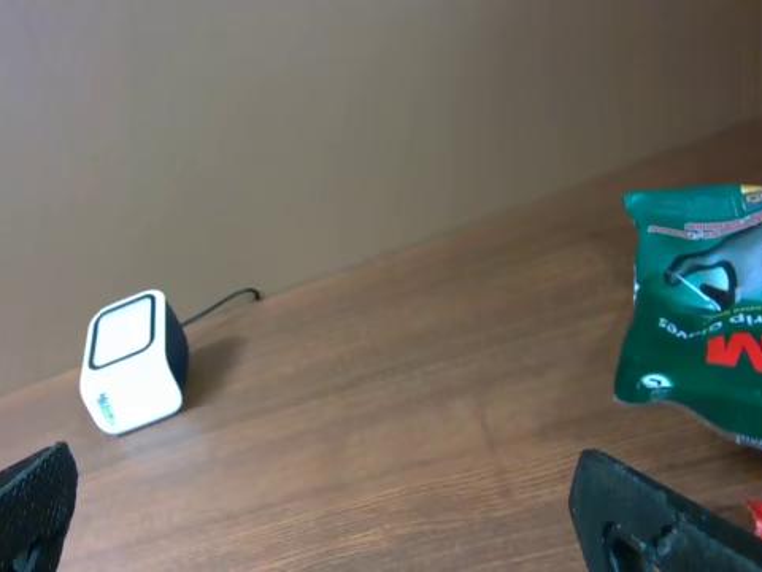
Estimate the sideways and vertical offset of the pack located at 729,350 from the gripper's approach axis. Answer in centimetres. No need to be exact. right 22 cm, down 8 cm
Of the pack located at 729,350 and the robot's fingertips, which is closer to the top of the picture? the pack located at 729,350
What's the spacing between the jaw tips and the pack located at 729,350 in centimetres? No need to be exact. approx. 29 cm
